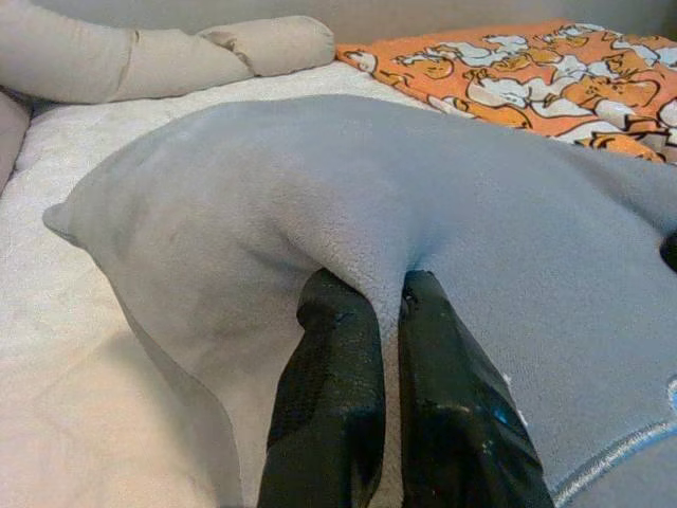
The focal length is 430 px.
The range from the camera to the fabric at [386, 291] is 0.078 m.
The real-world distance between the spot at pixel [212, 37] and the fabric at [386, 291] is approximately 1.075 m.
The range from the camera to the spot at pixel [538, 65] is 0.984 m.
Seen from the camera, of the spot at pixel [508, 55] and the spot at pixel [547, 313] the further one is the spot at pixel [508, 55].
